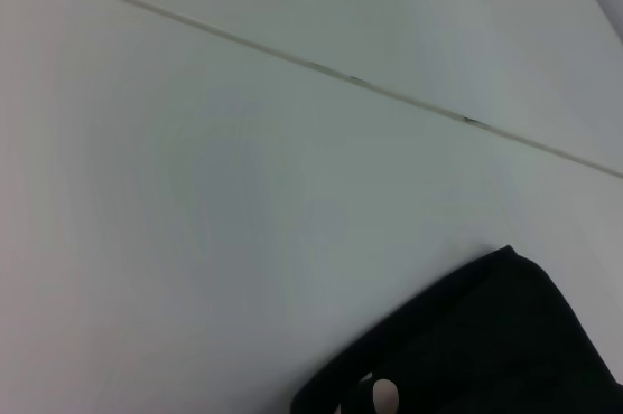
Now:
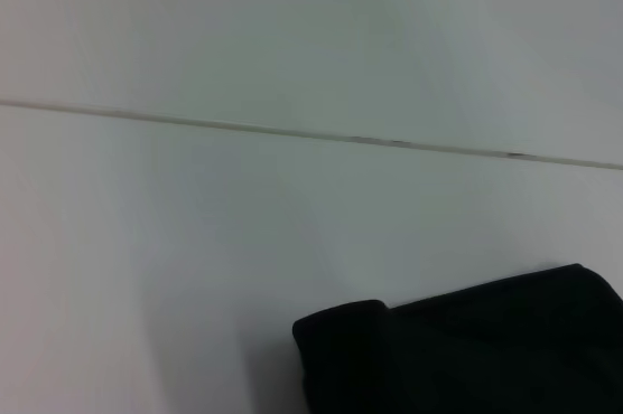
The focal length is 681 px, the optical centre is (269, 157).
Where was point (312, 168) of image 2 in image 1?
[261, 83]
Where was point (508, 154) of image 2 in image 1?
[463, 119]
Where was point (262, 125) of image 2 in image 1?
[214, 26]
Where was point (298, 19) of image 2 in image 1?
out of view
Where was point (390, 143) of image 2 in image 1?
[348, 79]
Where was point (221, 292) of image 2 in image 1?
[139, 187]
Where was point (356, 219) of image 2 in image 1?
[301, 146]
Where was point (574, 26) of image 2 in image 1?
[542, 15]
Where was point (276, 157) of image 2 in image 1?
[224, 62]
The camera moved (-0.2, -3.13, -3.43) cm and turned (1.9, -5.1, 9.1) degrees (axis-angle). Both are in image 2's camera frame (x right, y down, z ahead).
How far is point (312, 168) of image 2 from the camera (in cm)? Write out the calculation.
In image 1: (261, 83)
Lens distortion: small
Without the rotation = (261, 83) rotated by (-1.9, 5.1, -9.1) degrees = (312, 103)
Disparity in y = 103 - 168 = -65 px
Pixels from centre = 103 - 157 = -54 px
Depth = (focal length * move down - pixels from centre * move ahead) / disparity = (681 * (-3.13) - (-54) * (-3.43)) / (-65) = (-2131.53 - 185.22) / (-65) = -2316.75 / (-65) = 35.6 cm
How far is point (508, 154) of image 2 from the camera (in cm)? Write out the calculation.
In image 1: (463, 119)
Lens distortion: small
Without the rotation = (463, 119) rotated by (-1.9, 5.1, -9.1) degrees = (523, 105)
Disparity in y = 105 - 154 = -49 px
Pixels from centre = 105 - 157 = -52 px
Depth = (focal length * move down - pixels from centre * move ahead) / disparity = (681 * (-3.13) - (-52) * (-3.43)) / (-49) = (-2131.53 - 178.36) / (-49) = -2309.89 / (-49) = 47.1 cm
